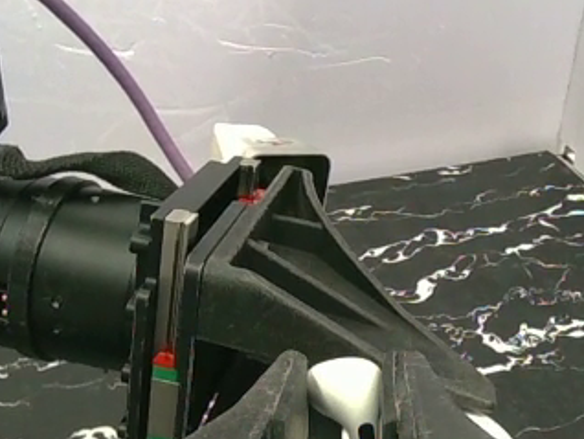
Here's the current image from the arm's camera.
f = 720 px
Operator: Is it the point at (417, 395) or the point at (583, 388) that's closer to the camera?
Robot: the point at (417, 395)
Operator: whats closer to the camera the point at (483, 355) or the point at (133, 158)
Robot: the point at (133, 158)
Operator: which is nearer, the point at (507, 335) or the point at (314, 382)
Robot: the point at (314, 382)
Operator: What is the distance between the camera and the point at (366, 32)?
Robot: 68.8 cm
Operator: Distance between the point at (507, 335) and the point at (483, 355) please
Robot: 3.2 cm
